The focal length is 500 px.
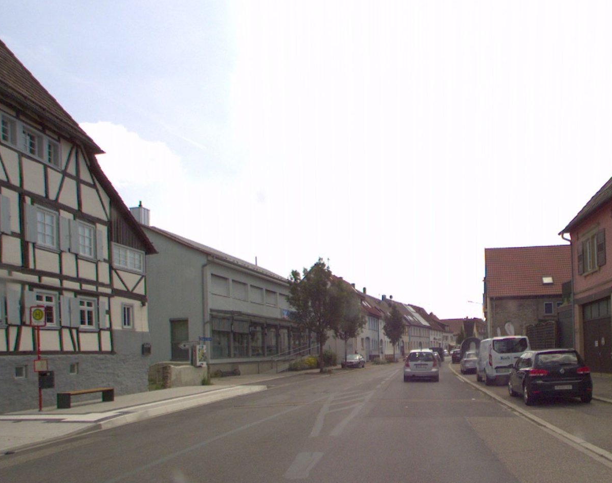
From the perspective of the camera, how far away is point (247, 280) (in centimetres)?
4054

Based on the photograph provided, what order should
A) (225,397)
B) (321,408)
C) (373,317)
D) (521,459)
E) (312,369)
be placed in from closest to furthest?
(521,459), (321,408), (225,397), (312,369), (373,317)

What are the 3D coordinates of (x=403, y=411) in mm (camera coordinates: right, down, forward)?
(2417, 4139, 11691)

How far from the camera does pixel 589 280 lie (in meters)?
21.3

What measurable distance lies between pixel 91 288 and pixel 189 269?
16023 mm

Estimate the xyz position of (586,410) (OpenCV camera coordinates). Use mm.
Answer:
(6547, 3788, 10158)

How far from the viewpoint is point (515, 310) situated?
50050 millimetres

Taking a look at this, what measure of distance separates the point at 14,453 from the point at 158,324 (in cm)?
2618

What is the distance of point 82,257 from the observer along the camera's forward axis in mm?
19322

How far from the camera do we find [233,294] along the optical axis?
38371 millimetres

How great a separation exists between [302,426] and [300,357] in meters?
40.5

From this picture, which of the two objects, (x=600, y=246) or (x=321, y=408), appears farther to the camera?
(x=600, y=246)

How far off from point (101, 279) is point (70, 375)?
12.4ft

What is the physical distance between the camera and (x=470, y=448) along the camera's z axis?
6923 mm

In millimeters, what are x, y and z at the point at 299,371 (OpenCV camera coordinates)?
(-448, 10865, 42070)

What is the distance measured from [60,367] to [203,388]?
6.51 m

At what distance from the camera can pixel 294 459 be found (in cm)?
658

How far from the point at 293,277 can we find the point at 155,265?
10.4 metres

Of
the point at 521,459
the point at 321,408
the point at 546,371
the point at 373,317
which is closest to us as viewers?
the point at 521,459

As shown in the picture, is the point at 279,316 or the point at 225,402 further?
the point at 279,316

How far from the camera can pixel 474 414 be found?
10.7 metres

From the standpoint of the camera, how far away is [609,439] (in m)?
6.83

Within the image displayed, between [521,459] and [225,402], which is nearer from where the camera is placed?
[521,459]
